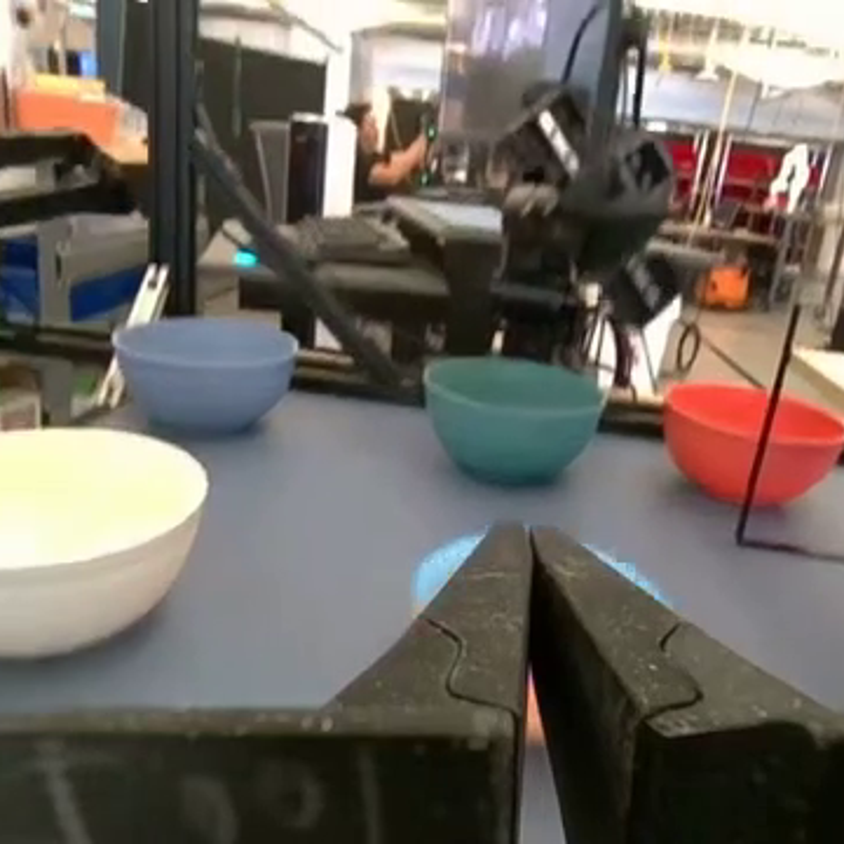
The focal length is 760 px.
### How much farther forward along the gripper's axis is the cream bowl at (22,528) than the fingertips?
Roughly 11.0 inches ahead of the tips.

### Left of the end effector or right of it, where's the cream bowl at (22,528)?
It's left for the cream bowl at (22,528).

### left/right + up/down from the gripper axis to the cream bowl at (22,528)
You'd move 10.1 inches left and 5.8 inches down.

